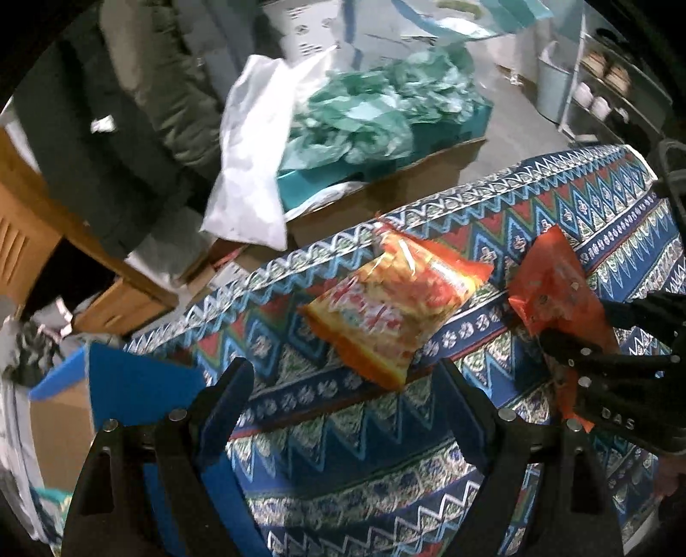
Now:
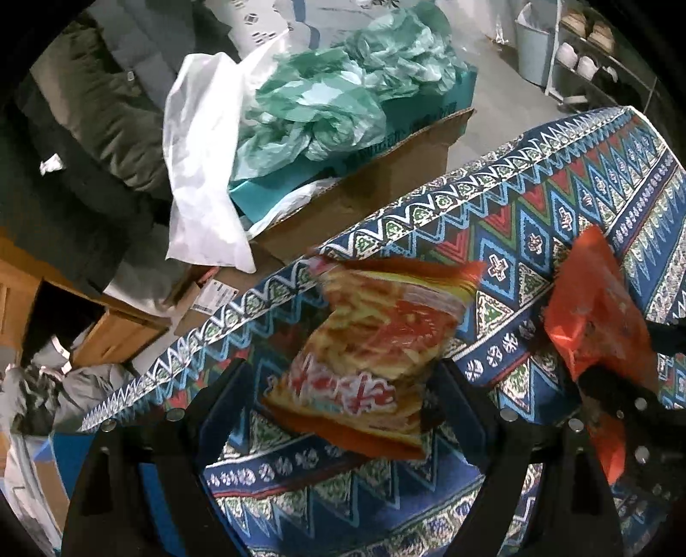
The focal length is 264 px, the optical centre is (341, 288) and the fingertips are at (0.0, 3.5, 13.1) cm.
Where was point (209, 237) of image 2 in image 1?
[248, 216]
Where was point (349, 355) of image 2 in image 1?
[380, 288]
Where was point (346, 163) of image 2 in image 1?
[374, 171]
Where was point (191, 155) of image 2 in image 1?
[244, 142]
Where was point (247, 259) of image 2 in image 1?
[281, 238]
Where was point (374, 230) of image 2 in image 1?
[398, 217]
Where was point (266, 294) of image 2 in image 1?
[310, 254]
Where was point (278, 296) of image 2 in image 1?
[320, 256]
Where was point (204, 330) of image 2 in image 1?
[250, 280]
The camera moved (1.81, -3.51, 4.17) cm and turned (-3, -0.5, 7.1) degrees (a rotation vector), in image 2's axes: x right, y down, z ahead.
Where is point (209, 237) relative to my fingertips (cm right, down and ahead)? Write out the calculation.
Match in image 1: (248, 216)
Lens distortion: too large to triangulate
Depth by eye: about 24.1 cm
Right of the camera: about -13.4 cm
Down from the camera: about -5.2 cm
Offset = (right, down, depth) - fingertips = (-13.4, -5.2, 24.1) - (0.0, 3.5, 13.1) = (-13.4, -8.7, 11.0) cm
Would closing now pinch that exact spot? no
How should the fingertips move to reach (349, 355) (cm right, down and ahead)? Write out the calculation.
Match in image 1: (380, 288)
Lens distortion: small
Without the rotation = (380, 288) rotated by (3, 0.5, -7.1) degrees = (381, 269)
Parallax in y = 269 - 355 = -86 px
Pixels from centre = 269 - 288 = -19 px
Depth = (focal length * move down - pixels from centre * move ahead) / parallax = (264 * (-3.51) - (-19) * 4.17) / (-86) = (-926.64 - (-79.23)) / (-86) = -847.41 / (-86) = 9.9 cm
Right of the camera = (x - centre x) * depth / focal length = (349 - 341) * 9.9 / 264 = 0.3 cm
Down from the camera = (y - centre y) * depth / focal length = (355 - 288) * 9.9 / 264 = 2.5 cm
Offset = (right, down, depth) - fingertips = (0.3, 2.5, 9.9) - (0.0, 3.5, 13.1) = (0.3, -1.0, -3.2) cm
Would closing now pinch that exact spot? maybe
